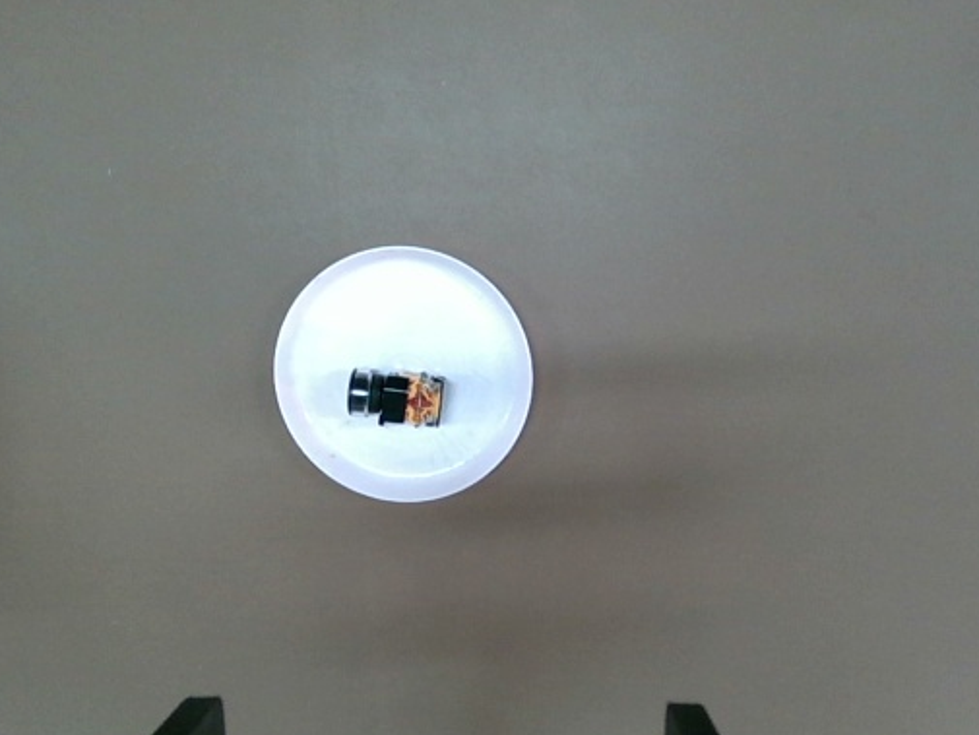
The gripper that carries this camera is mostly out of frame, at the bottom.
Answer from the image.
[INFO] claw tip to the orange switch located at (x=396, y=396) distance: 0.38 m
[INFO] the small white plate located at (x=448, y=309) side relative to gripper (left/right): left
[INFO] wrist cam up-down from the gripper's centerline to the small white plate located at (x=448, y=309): up by 0.11 m
